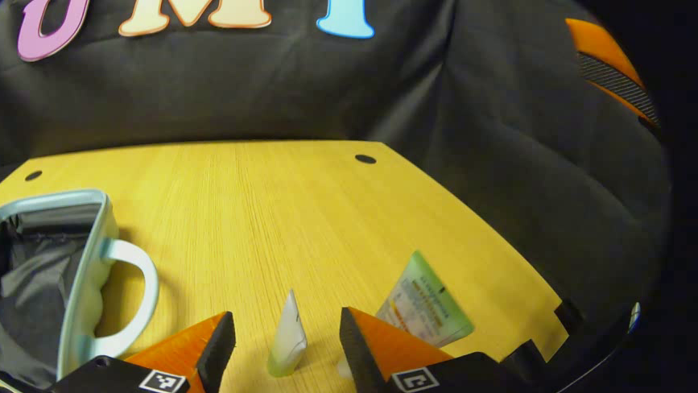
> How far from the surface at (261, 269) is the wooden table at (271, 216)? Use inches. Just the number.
4.5
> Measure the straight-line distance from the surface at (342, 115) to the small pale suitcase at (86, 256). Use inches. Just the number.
27.0
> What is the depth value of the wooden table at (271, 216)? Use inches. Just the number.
14.9
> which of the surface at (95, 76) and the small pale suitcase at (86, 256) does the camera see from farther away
surface at (95, 76)
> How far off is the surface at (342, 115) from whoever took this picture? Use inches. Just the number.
27.5
